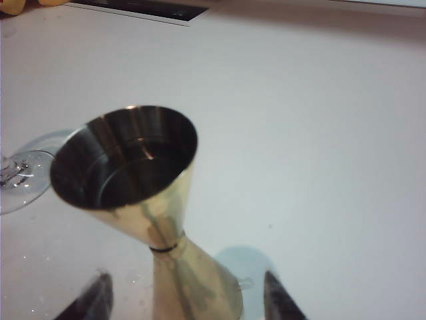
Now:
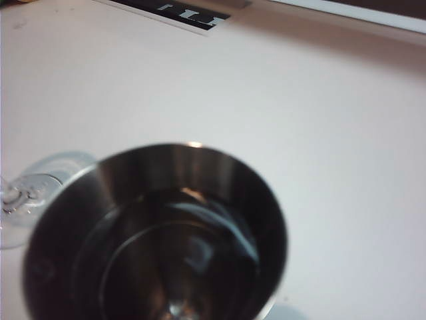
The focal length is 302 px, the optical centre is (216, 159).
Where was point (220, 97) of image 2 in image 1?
[201, 74]
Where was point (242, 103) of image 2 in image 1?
[222, 77]
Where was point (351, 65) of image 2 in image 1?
[323, 37]
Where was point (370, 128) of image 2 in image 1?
[341, 85]
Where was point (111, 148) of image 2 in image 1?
hidden
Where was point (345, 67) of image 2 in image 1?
[317, 39]
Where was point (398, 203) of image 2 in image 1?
[369, 141]
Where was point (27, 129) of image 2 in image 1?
[20, 116]
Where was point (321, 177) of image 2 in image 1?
[297, 129]
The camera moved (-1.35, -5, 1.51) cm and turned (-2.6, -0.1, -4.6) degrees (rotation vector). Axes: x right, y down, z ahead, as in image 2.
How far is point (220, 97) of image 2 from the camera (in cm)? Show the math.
Same point in image 1: (201, 74)
Lens distortion: small
With the camera's turn undone = (201, 74) rotated by (2.6, 0.1, 4.6) degrees = (209, 58)
Disparity in y = 58 − 97 = -39 px
Pixels from centre = 58 − 159 = -101 px
Depth = (focal length × move down − pixels from centre × move ahead) / disparity = (302 × (-5) − (-101) × 1.51) / (-39) = (-1510 − (-152.51)) / (-39) = -1357.49 / (-39) = 34.8 cm
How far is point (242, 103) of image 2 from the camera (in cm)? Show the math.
Same point in image 1: (222, 77)
Lens distortion: small
With the camera's turn undone = (222, 77) rotated by (2.6, 0.1, 4.6) degrees = (230, 63)
Disparity in y = 63 − 103 = -40 px
Pixels from centre = 63 − 159 = -96 px
Depth = (focal length × move down − pixels from centre × move ahead) / disparity = (302 × (-5) − (-96) × 1.51) / (-40) = (-1510 − (-144.96)) / (-40) = -1365.04 / (-40) = 34.1 cm
